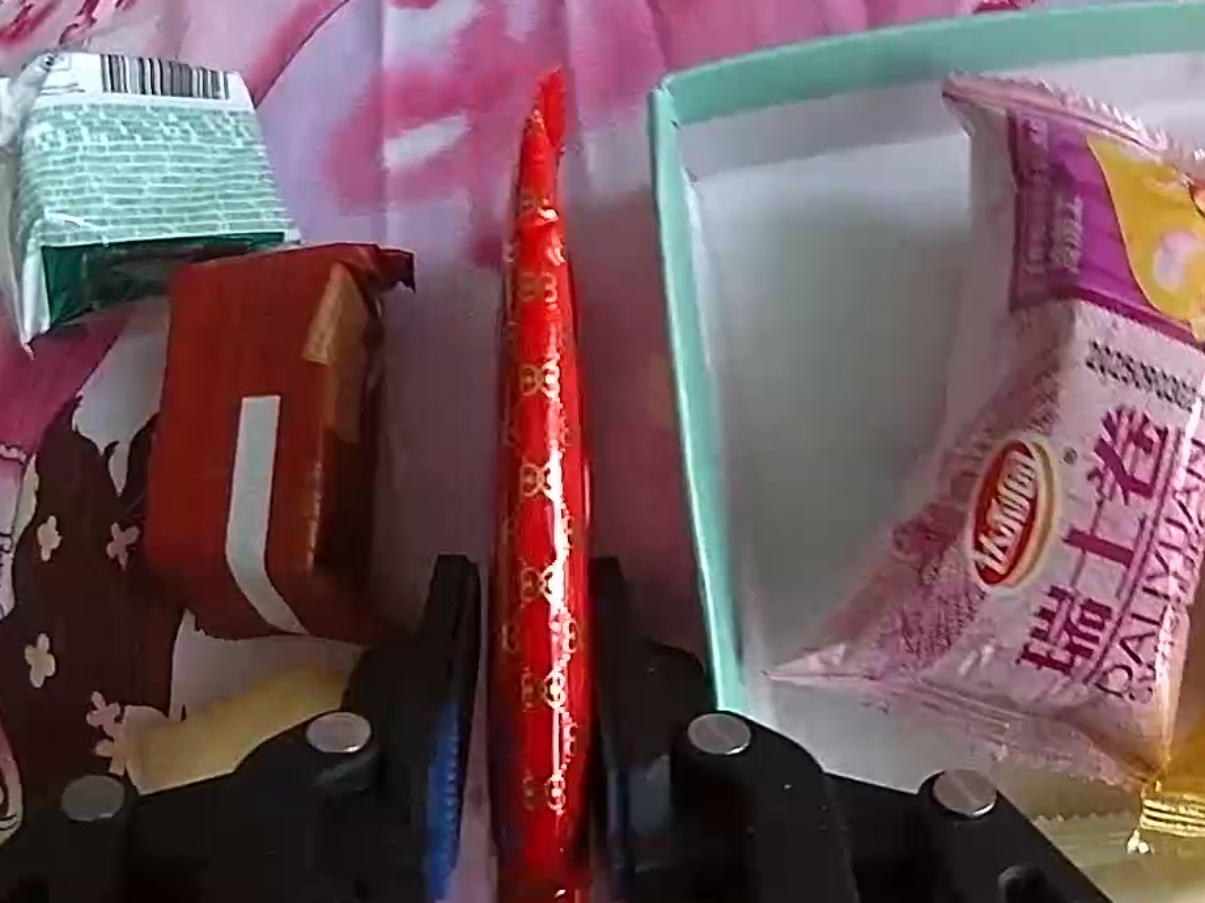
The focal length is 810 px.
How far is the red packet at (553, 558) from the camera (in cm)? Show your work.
Real size ~ 1.1 cm
Opposite edges: (496, 558), (586, 558)
Size in pixels = 586 - 496 = 90 px
Depth = focal length * real size / size in pixels = 810 * 1.1 / 90 = 9.9 cm
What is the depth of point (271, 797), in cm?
6.9
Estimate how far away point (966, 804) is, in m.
0.063
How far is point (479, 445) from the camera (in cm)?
14.7
